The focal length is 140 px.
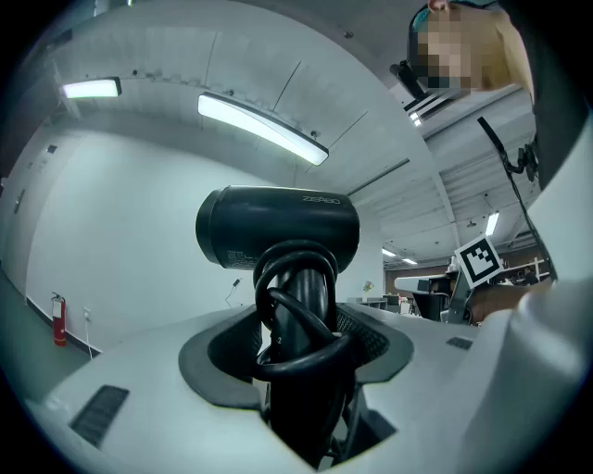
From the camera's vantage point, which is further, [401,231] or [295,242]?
[401,231]

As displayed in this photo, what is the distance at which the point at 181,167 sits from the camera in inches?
42.20

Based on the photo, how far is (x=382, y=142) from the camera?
118.9 cm

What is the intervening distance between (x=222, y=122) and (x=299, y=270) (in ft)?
6.082

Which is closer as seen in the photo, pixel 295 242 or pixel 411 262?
pixel 295 242

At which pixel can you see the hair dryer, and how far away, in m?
(277, 228), 0.109 m

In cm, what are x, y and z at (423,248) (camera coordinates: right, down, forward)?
(427.6, 44.9, 379.7)

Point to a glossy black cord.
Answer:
(298,365)

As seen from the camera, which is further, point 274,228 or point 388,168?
point 388,168

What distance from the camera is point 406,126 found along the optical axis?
0.939 meters

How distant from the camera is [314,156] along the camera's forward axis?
1176 mm

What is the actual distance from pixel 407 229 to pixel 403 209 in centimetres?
100.6

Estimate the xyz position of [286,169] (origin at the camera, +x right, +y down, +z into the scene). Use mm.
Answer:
(-143, -845, 1697)

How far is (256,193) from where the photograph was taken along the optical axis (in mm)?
115

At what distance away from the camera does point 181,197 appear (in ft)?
3.410

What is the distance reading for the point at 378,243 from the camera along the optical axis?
239.7 centimetres

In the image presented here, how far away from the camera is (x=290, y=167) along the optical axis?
1.736m

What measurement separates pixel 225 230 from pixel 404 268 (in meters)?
6.474

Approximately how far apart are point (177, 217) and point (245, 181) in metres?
0.750
